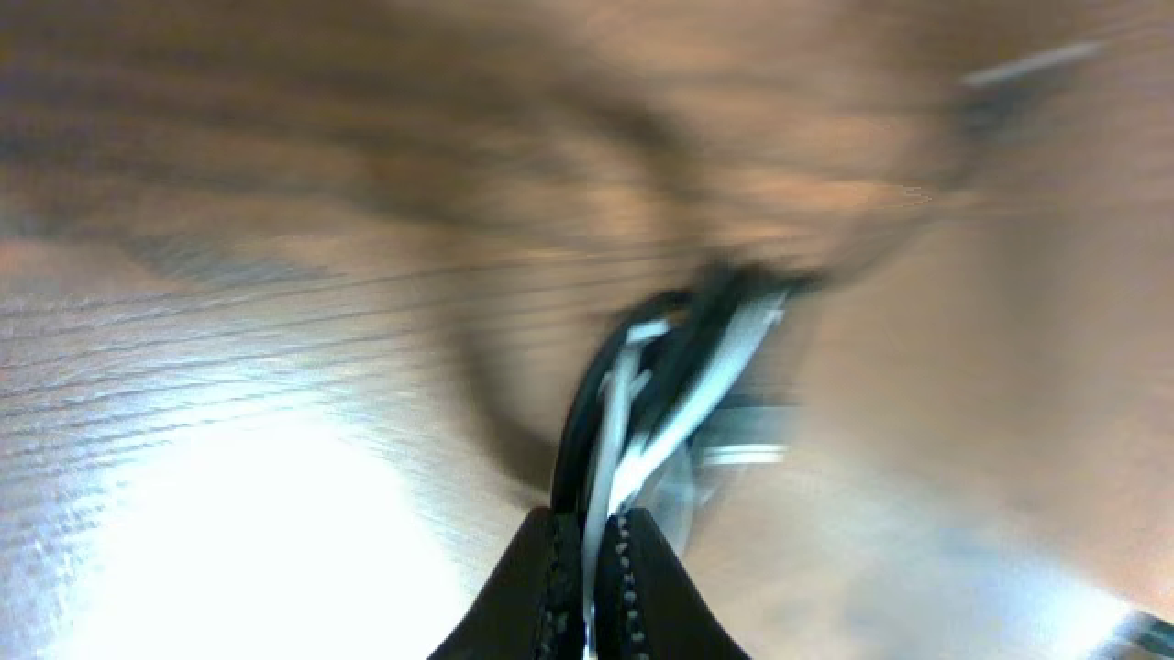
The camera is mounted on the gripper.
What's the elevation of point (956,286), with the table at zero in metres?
0.000 metres
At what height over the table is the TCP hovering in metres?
0.093 metres
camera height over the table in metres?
0.165 metres
